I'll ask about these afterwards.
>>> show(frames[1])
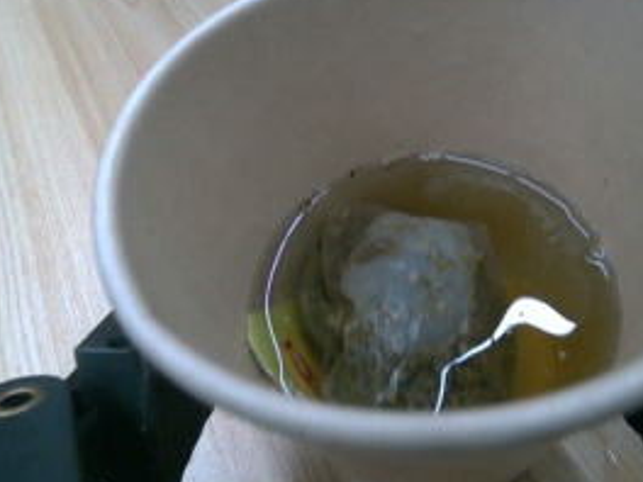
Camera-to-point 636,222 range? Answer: 0.063 metres.
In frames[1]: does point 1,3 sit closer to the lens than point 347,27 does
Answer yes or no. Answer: No.
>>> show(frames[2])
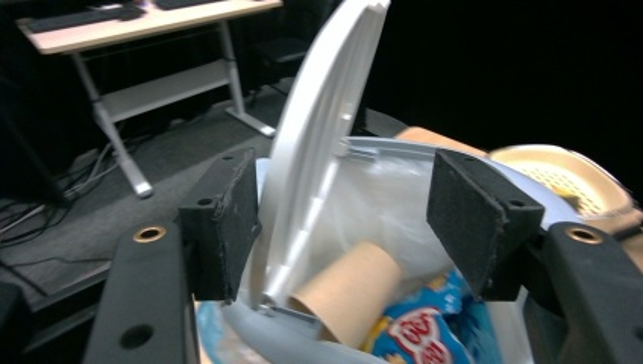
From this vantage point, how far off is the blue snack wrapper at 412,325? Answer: 0.260 metres.
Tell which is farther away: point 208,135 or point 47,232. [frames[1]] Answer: Point 47,232.
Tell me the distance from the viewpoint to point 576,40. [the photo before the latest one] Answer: 0.076 metres.
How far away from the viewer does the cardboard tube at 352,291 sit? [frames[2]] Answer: 0.261 metres.
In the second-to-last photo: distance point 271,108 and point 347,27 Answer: 0.018 metres.
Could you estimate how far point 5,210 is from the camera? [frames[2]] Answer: 1.597 metres.
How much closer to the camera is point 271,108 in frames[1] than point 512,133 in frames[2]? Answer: 0.929 metres.
